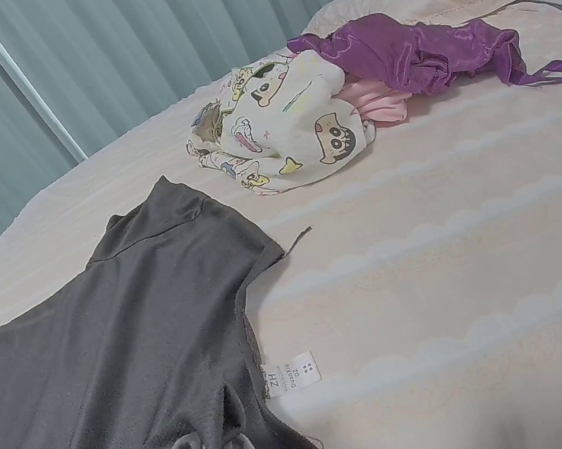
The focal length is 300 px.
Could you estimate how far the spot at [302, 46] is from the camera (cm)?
34
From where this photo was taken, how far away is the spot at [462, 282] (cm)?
16
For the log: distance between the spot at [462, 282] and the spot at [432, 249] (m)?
0.03
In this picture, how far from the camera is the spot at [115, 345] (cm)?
20
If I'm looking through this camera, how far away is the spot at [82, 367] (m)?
0.19
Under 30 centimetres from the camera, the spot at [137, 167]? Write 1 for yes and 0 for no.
0
